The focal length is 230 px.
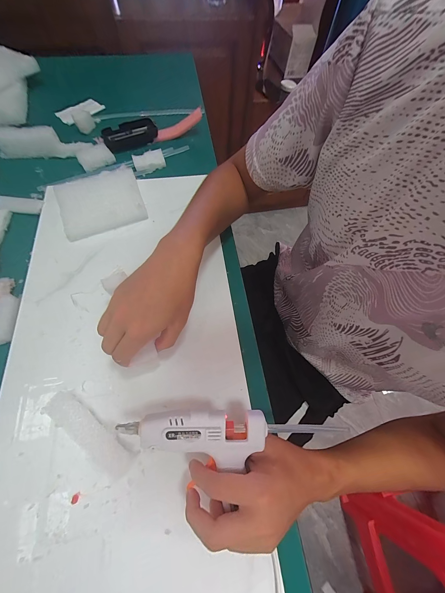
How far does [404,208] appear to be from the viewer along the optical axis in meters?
0.173

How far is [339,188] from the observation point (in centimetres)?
22.8

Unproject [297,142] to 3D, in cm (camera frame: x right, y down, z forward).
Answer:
(8.5, -17.3, 26.1)

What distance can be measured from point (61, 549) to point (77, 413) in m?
0.120

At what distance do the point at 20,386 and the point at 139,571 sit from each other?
0.233 meters

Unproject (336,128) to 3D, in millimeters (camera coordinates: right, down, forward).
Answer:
(102, -151, 209)

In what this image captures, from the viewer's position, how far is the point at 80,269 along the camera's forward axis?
1.168ft

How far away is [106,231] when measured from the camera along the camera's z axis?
38.7 centimetres

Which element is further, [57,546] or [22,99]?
[22,99]

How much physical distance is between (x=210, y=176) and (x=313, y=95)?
159mm

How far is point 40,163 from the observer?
47.2cm

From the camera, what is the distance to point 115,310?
0.752 feet

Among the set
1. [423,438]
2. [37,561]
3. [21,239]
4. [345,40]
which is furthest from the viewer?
[21,239]

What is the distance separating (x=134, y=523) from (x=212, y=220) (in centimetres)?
33.7

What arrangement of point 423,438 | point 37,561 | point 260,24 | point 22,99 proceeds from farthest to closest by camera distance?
point 260,24, point 22,99, point 423,438, point 37,561

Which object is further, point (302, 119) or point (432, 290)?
point (302, 119)

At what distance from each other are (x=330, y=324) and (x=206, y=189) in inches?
9.54

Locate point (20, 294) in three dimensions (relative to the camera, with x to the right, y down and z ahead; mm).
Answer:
(-299, -3, 346)

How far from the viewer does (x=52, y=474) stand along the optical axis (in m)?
0.248

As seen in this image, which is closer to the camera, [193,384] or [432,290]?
[432,290]

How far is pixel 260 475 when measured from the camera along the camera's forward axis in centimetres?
20.6

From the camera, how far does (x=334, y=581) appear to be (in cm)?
76.3

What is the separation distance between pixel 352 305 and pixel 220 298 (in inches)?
6.79
